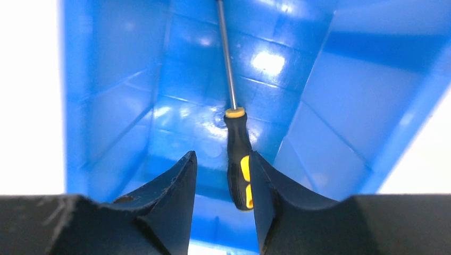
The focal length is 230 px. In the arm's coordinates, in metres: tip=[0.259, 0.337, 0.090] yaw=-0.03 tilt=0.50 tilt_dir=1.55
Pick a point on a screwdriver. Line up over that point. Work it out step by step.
Screwdriver: at (235, 118)
Going straight down, the gripper lands at: (225, 125)
Gap right in the picture: about 0.009 m
Gap up in the picture: about 0.007 m
Picture right, in the arm's axes = (cos(yaw), sin(yaw)) = (cos(-0.03), sin(-0.03)) = (1.000, -0.030)
Picture up, in the arm's axes = (-sin(yaw), cos(yaw)) = (0.030, 1.000)
Move = gap right * picture right + gap up * picture up = 0.009 * (1.000, -0.030) + 0.007 * (0.030, 1.000) = (0.009, 0.007) m
Goal = tip + move = (0.259, 0.337) + (0.009, 0.007) = (0.268, 0.344) m
Distance to move = sqrt(0.009^2 + 0.007^2) = 0.011 m
Already lined up (within 0.02 m)? 0.011 < 0.02, so yes
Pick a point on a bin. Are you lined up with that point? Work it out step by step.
Bin: at (342, 66)
Going straight down, the gripper lands at: (225, 125)
Gap right in the picture: about 0.081 m
Gap up in the picture: about 0.054 m
Picture right, in the arm's axes = (cos(yaw), sin(yaw)) = (cos(-0.03), sin(-0.03)) = (1.000, -0.030)
Picture up, in the arm's axes = (-sin(yaw), cos(yaw)) = (0.030, 1.000)
Move = gap right * picture right + gap up * picture up = 0.081 * (1.000, -0.030) + 0.054 * (0.030, 1.000) = (0.083, 0.052) m
Goal = tip + move = (0.259, 0.337) + (0.083, 0.052) = (0.342, 0.389) m
Distance to move = sqrt(0.083^2 + 0.052^2) = 0.098 m
Lined up (within 0.02 m)? 0.098 >= 0.02, so no
